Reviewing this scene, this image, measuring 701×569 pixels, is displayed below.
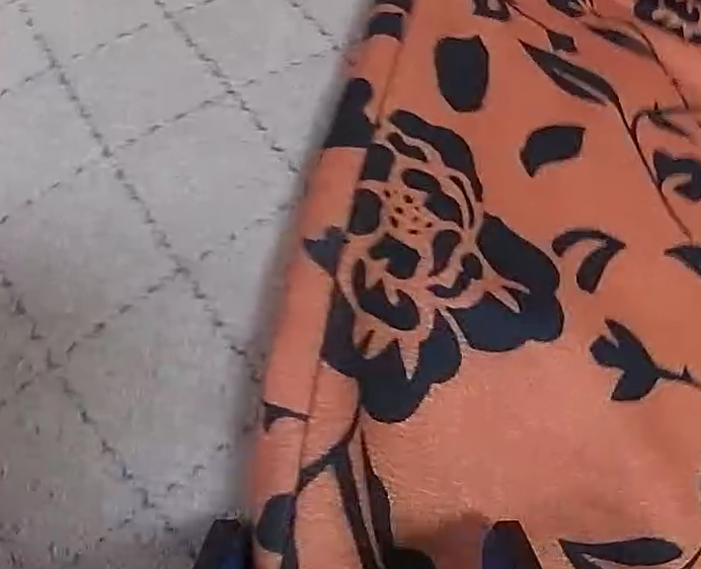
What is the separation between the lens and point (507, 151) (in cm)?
15.1

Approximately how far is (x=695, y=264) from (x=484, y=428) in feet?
0.27

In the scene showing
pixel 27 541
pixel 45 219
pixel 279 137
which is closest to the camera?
pixel 27 541

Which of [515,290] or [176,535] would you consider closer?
[176,535]

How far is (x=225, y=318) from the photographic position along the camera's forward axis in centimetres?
12.5

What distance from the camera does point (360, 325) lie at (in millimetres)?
121

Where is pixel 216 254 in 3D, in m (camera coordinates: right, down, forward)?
(-0.028, -0.007, 0.130)

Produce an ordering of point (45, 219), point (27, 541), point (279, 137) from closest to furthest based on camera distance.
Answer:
point (27, 541), point (45, 219), point (279, 137)

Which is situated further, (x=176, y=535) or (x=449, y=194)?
(x=449, y=194)

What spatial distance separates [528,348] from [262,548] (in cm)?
6.9

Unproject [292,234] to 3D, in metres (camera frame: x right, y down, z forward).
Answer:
(-0.013, -0.011, 0.137)

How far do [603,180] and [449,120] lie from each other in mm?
45

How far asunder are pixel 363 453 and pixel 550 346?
0.05 metres

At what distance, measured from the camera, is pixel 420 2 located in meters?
0.17

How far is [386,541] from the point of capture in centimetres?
10.7

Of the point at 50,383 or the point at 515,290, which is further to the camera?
the point at 515,290

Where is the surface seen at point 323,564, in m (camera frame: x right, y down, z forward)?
(-0.005, 0.049, 0.102)

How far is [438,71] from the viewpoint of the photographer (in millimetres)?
156

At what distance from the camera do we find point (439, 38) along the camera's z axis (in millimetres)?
161

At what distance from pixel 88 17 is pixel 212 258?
8.6 cm

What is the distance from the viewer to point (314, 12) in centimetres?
17.1

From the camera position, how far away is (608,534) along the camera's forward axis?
119mm
